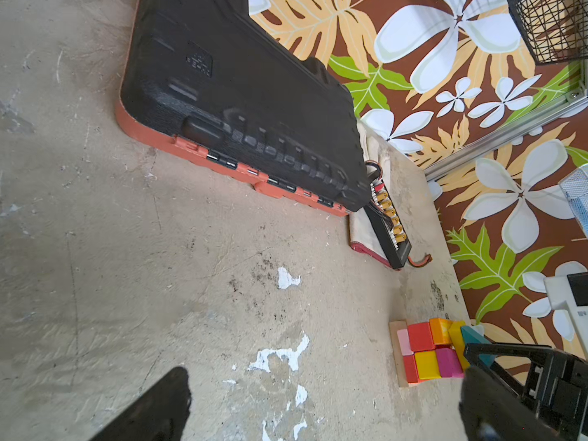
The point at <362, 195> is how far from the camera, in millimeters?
333
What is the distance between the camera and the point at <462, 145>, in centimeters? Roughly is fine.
72
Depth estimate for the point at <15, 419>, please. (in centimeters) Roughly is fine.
14
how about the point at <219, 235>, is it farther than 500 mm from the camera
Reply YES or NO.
NO
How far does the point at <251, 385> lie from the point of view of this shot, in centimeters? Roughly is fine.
22
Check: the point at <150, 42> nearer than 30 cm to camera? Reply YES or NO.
YES
